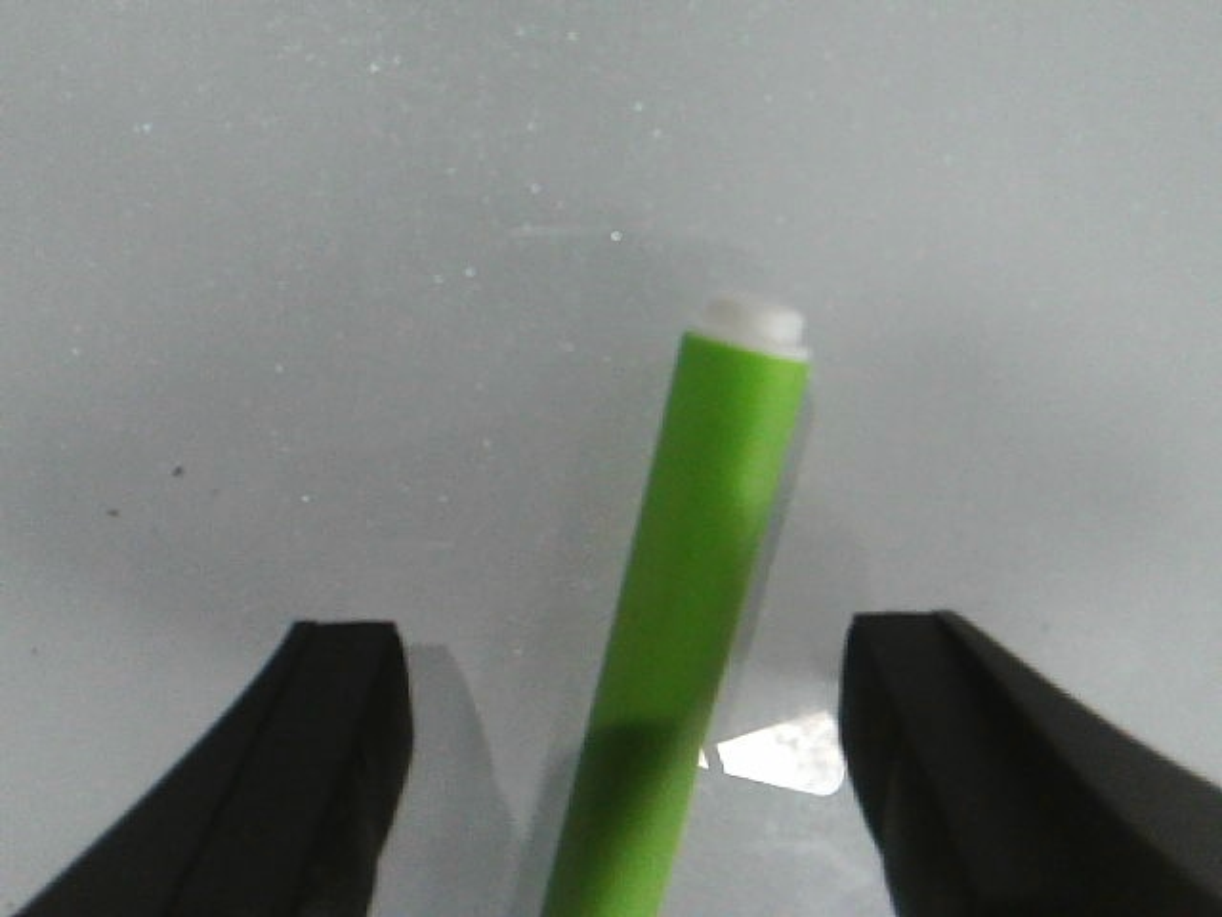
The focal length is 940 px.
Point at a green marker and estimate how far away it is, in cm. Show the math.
Location: (745, 362)
Edges: (620, 601), (733, 629)
Span in the image = √((733 − 620)² + (629 − 601)²) = 116 px
Real span ≈ 1.3 cm
Distance from the camera = focal length × real span ÷ span in the image = 940 × 1.3 ÷ 116 = 10.5 cm
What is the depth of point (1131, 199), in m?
0.112
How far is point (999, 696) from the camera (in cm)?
8.8
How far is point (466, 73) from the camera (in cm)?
11.3
